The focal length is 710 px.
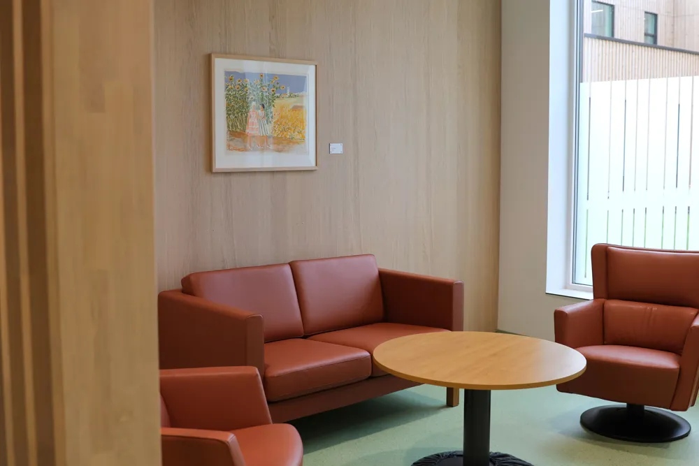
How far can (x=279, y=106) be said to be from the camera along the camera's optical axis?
13.9ft

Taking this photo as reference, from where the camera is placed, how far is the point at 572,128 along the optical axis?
17.5 feet

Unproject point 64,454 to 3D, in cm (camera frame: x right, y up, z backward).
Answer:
(-35, -27, -86)

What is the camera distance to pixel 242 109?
4094mm

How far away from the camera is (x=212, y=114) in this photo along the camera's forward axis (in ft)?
13.1

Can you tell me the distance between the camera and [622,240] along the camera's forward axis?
5.15m

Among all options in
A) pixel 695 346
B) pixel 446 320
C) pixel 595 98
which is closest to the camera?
pixel 695 346

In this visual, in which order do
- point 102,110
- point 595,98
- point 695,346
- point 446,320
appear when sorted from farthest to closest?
point 595,98 → point 446,320 → point 695,346 → point 102,110

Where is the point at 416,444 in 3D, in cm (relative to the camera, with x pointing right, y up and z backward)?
(34, -106, -355)

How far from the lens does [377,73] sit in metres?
4.75

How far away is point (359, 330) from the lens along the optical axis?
13.7 feet

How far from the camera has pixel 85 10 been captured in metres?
0.85

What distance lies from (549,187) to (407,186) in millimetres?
1117

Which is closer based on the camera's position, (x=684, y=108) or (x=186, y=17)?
(x=186, y=17)

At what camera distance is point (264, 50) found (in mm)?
4176

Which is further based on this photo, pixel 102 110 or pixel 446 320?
pixel 446 320

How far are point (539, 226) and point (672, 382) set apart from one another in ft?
6.82

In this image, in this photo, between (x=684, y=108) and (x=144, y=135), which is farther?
(x=684, y=108)

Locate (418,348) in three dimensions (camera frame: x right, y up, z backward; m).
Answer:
(0.32, -0.53, -3.25)

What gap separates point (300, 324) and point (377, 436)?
78 cm

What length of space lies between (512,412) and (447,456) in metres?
0.85

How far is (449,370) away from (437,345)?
1.45 feet

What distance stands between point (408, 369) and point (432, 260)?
7.71ft
